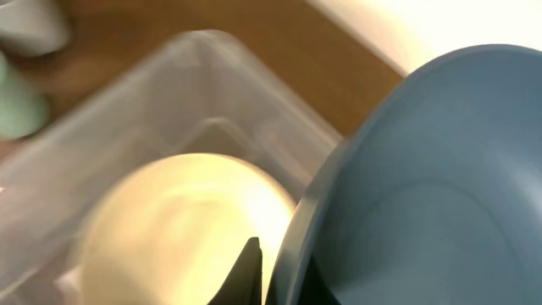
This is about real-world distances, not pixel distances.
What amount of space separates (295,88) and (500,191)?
0.860 feet

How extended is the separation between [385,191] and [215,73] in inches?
8.00

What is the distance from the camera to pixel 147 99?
24.8 cm

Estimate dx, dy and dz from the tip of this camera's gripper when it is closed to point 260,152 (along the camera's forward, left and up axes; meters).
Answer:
(0.240, 0.010, 0.033)

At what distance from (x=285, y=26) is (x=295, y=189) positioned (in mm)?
247

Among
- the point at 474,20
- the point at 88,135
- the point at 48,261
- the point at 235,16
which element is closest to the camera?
the point at 88,135

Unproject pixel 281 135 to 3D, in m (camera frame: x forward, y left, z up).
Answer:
(0.293, -0.014, 0.017)

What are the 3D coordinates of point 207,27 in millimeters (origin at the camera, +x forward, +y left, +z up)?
(393, 87, 178)

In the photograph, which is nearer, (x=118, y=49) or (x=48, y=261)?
(x=48, y=261)

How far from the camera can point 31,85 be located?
0.338m

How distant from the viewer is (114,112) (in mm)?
230

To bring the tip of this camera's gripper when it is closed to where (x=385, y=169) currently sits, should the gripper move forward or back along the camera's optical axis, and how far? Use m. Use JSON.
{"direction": "forward", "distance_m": 0.036}

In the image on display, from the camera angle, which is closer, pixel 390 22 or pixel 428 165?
pixel 428 165

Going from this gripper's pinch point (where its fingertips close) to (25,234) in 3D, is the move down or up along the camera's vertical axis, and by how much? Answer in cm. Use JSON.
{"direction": "down", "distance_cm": 5.2}

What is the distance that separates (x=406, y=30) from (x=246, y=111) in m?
0.247

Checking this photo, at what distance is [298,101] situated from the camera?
1.215 ft

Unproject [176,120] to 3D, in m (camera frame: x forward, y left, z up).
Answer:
(0.317, 0.106, 0.036)

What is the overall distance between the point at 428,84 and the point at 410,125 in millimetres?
23

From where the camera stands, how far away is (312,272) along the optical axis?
6.8 centimetres

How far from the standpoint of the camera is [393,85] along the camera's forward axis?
39.4 centimetres

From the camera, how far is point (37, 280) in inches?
10.81

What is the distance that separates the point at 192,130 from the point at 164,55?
12.9cm

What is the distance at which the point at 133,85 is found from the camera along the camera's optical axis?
22.0 centimetres

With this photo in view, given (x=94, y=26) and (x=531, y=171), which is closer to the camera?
(x=531, y=171)

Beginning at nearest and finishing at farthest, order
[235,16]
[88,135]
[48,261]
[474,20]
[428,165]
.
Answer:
[428,165] < [88,135] < [48,261] < [474,20] < [235,16]

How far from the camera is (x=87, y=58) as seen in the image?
358 mm

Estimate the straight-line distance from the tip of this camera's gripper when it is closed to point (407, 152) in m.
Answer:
0.088
